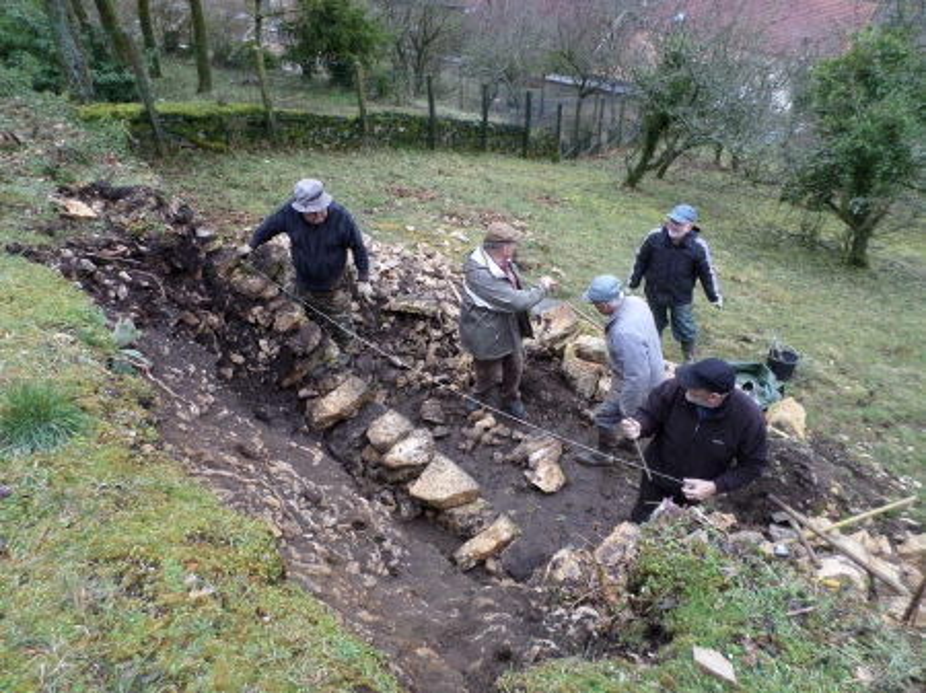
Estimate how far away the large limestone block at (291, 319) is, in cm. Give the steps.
Opposite edges: (273, 317), (306, 317)
Real size ≈ 28.7 cm
Apparent size = 306 - 273 = 33 px
Focal length ≈ 580 px
Depth = focal length · real size / apparent size = 580 · 28.7 / 33 = 504.4 cm
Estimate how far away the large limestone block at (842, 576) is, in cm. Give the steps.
Opposite edges: (816, 570), (867, 588)
Real size ≈ 29.2 cm
Apparent size = √((867 - 816)² + (588 - 570)²) = 54 px
Depth = focal length · real size / apparent size = 580 · 29.2 / 54 = 313.6 cm
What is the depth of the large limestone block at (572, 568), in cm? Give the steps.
Opposite edges: (543, 572), (595, 572)
Real size ≈ 29.5 cm
Apparent size = 595 - 543 = 52 px
Depth = focal length · real size / apparent size = 580 · 29.5 / 52 = 329.0 cm
